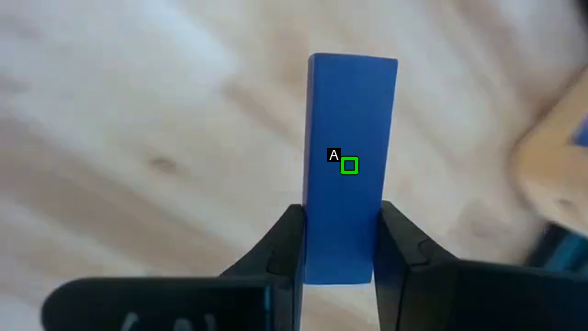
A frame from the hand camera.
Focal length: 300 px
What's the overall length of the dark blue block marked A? Around 71 millimeters.
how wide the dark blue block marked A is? Around 24 millimeters.
